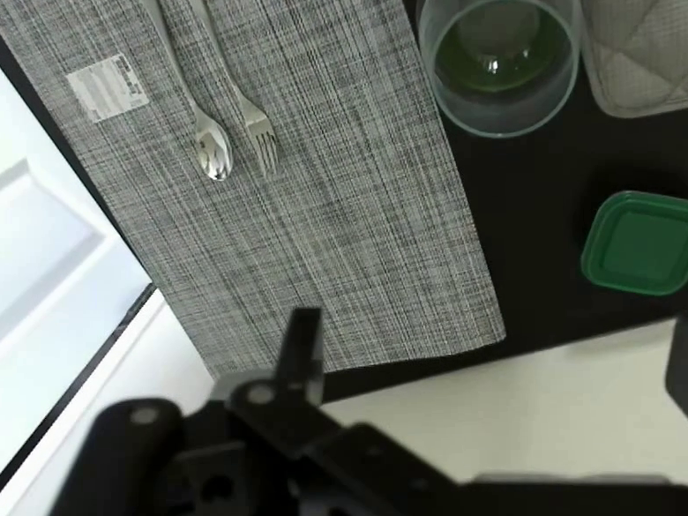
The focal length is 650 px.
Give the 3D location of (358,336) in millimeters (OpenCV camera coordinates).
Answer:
(16, 81, 670)

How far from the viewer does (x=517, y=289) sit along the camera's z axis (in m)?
0.606

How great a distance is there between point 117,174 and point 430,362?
360mm

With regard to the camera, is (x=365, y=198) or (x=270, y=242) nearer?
(x=365, y=198)

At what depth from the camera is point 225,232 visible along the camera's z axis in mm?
629

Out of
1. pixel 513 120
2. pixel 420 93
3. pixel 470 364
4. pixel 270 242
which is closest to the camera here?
pixel 513 120

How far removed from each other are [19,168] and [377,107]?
3.299ft

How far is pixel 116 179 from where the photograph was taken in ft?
2.027

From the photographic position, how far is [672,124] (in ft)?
1.635

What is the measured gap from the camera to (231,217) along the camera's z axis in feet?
2.030

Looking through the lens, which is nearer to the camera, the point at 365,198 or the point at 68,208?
the point at 365,198

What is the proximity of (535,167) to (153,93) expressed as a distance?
331 millimetres

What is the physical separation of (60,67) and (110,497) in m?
0.557

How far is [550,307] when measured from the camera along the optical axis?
60.9 centimetres

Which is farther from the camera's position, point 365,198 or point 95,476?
point 365,198

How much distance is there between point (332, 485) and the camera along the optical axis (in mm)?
89

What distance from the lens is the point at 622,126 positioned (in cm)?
50.6

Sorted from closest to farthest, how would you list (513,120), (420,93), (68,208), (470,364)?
(513,120), (420,93), (470,364), (68,208)

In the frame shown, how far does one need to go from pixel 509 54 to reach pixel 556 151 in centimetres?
13.6

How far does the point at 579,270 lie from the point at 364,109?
244 millimetres

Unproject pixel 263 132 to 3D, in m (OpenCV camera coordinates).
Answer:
(-0.069, -0.108, 0.562)

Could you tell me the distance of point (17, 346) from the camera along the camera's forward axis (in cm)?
108.7

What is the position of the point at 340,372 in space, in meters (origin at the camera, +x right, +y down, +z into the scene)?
(-0.004, 0.125, 0.705)
